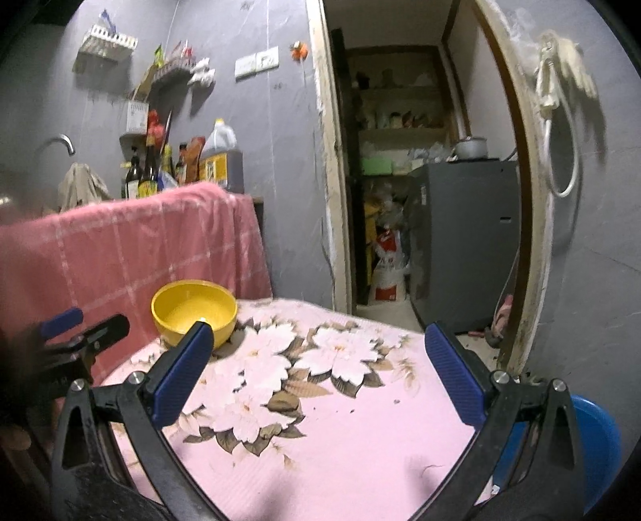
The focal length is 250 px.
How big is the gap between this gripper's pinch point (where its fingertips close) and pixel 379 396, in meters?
0.177

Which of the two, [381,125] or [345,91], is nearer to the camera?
[345,91]

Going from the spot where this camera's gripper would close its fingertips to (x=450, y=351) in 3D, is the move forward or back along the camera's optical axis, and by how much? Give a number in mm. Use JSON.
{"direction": "back", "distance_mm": 49}

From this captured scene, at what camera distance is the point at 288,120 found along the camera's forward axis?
0.687m

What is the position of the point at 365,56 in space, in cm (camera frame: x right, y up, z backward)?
(43.0, 173.6, -160.2)

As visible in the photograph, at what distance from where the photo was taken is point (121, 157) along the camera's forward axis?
67.3cm

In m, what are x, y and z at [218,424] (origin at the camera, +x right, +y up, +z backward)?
(-0.103, -0.179, -0.200)

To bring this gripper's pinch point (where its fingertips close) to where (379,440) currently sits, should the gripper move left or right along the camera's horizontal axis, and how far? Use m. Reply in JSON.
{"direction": "right", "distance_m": 0.059}

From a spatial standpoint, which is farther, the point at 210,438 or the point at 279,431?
the point at 279,431

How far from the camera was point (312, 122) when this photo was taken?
0.675m

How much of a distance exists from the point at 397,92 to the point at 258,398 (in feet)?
7.087

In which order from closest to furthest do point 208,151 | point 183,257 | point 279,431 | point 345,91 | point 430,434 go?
point 430,434, point 279,431, point 183,257, point 208,151, point 345,91

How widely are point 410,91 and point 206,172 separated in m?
1.811

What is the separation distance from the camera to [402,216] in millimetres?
1555

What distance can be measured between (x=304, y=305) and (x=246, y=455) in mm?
303

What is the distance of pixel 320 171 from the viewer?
0.706 meters

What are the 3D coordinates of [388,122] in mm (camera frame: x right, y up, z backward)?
(585, 1070, -1724)

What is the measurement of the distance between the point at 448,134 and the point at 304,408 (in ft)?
6.768

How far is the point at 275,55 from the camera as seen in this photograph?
0.632 metres

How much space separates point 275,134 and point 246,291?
0.487 meters

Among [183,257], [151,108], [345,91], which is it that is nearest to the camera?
[183,257]

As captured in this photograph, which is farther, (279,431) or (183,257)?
(183,257)

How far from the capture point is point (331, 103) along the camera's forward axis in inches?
25.91

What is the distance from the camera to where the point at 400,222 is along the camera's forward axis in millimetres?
1580

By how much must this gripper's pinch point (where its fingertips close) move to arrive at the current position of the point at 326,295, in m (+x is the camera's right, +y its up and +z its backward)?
(0.032, -0.094, -0.657)

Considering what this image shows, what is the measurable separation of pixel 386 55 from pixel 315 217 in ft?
6.244

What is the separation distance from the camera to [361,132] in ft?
5.788
